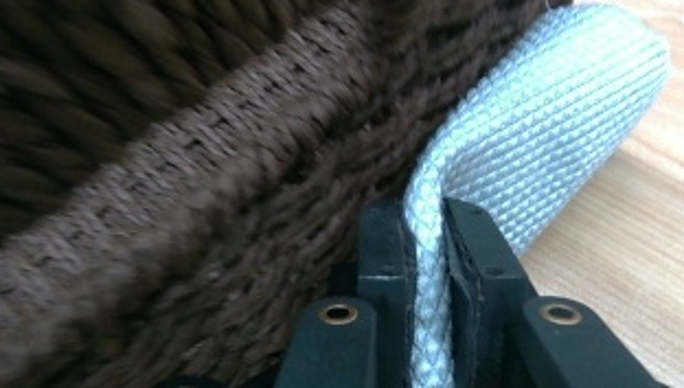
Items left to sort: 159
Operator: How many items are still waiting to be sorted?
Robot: 159 items
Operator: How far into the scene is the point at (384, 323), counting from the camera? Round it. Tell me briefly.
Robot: 3 inches.
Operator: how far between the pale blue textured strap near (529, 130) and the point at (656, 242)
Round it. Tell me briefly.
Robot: Estimated: 3 inches.
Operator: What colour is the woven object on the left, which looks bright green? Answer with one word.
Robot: Brown
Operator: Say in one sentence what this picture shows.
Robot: A gripper's dark jaws are closed around a pale blue textured item beside something brown and woven.
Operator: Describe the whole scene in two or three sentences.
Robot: Two dark gripper jaws hold the edge of a shiny, pale blue item with a quilted-looking texture. A brown woven object fills the left side of the view, and a light wood-grain surface shows on the right. Parts of the picture are a little blurry.
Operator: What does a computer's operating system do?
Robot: It manages the computer's hardware and lets other programs run.
